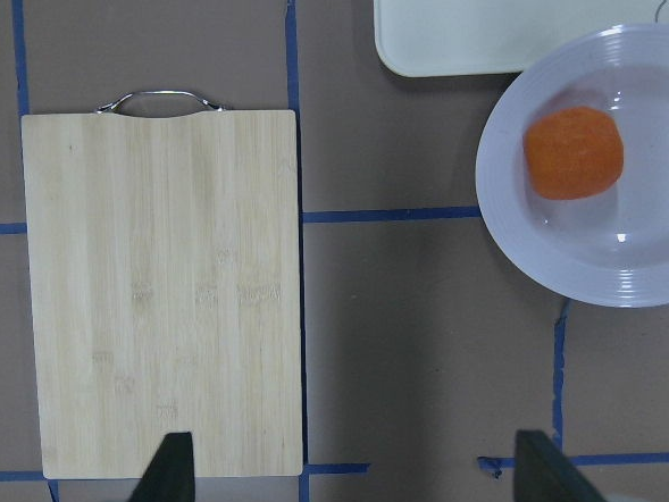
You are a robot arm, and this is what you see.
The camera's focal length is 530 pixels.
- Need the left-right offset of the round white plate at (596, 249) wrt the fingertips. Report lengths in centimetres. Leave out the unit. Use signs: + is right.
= +24.4
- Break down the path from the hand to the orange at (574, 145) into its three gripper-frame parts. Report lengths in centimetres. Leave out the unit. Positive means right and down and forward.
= [+20.1, -11.6, +28.4]
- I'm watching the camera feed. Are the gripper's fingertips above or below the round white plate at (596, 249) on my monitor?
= below
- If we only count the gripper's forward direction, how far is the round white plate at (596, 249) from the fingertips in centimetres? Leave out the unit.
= 31.9
